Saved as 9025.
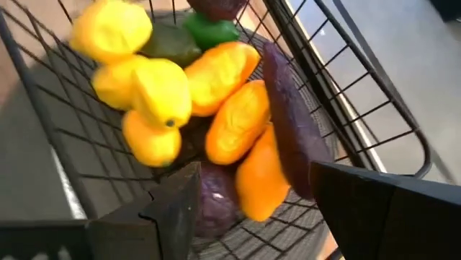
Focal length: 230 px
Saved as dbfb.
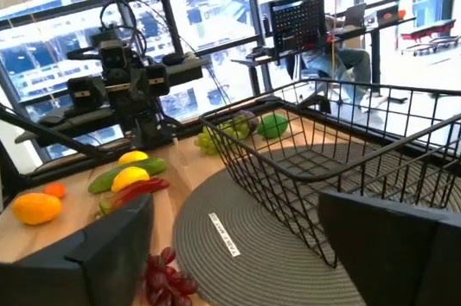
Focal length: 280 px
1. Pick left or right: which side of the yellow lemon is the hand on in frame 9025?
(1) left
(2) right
2
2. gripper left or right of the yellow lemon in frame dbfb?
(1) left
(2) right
2
